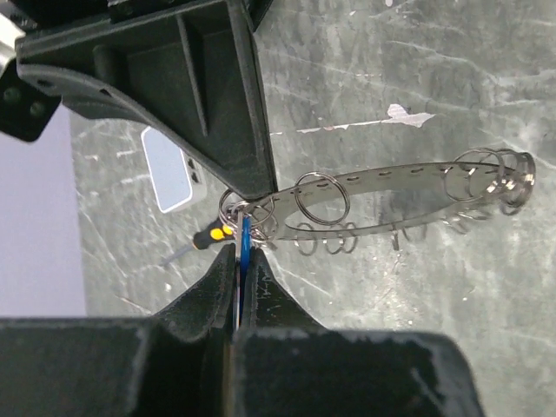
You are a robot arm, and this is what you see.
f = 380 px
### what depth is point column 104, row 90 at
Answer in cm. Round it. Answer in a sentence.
That's 16 cm.

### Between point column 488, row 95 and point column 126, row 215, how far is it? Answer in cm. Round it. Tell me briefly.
Just about 47 cm.

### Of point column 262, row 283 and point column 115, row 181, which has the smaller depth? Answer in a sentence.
Point column 262, row 283 is nearer the lens.

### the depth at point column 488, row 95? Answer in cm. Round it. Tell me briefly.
Depth: 24 cm.

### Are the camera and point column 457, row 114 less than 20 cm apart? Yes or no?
No.

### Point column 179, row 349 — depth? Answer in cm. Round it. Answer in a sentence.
Point column 179, row 349 sits about 4 cm away.

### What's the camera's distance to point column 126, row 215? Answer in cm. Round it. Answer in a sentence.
The camera is 54 cm from point column 126, row 215.

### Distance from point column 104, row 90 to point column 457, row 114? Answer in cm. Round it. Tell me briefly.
~21 cm

